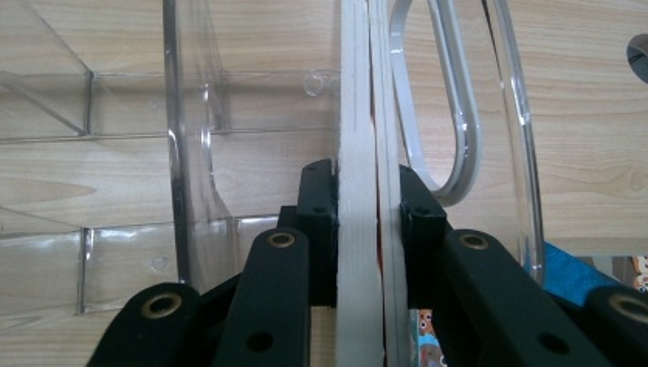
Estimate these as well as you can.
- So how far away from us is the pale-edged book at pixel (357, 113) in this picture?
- 3.7 inches
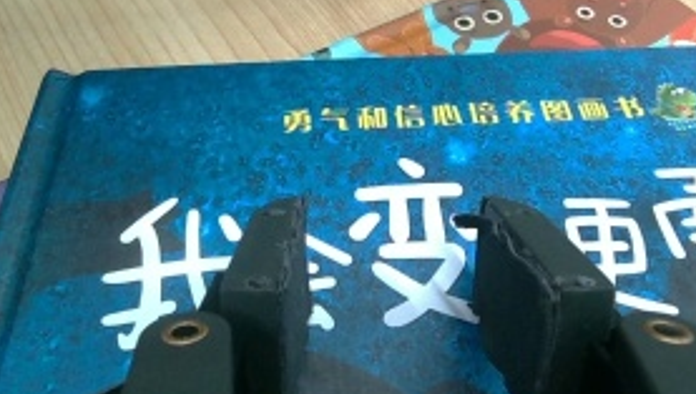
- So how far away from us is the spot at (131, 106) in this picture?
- 5.5 inches
